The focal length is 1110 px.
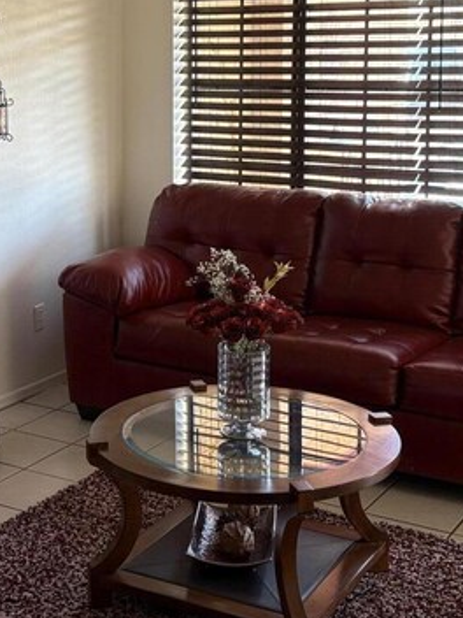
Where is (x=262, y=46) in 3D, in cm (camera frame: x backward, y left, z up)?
(-530, -15, 127)

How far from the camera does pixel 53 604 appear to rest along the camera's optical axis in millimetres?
3308

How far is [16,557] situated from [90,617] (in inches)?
17.3

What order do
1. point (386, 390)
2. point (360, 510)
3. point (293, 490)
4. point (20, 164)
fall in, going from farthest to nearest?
point (20, 164)
point (386, 390)
point (360, 510)
point (293, 490)

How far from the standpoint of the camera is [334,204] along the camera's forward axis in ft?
16.0

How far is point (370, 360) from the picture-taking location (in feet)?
13.7

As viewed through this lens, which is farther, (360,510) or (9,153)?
(9,153)

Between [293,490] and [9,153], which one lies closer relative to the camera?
[293,490]

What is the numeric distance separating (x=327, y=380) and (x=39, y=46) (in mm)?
2032

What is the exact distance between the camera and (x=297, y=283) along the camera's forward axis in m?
4.86

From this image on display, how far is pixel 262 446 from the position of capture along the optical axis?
3.30 metres

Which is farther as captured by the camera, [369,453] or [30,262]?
[30,262]

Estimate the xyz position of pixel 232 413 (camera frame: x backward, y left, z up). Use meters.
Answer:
(-3.40, 0.00, -0.31)

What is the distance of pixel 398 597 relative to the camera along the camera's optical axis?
135 inches

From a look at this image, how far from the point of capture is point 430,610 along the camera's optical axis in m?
3.36

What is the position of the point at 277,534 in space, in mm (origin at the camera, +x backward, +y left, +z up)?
(-3480, -133, -668)

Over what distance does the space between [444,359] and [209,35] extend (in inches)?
83.9

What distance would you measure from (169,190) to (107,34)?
0.92m

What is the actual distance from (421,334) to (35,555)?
1.78 metres

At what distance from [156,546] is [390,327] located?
154cm

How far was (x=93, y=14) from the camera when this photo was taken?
5.33 metres

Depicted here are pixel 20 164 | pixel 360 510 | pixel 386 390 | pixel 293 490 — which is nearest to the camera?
pixel 293 490

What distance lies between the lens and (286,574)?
3084 mm
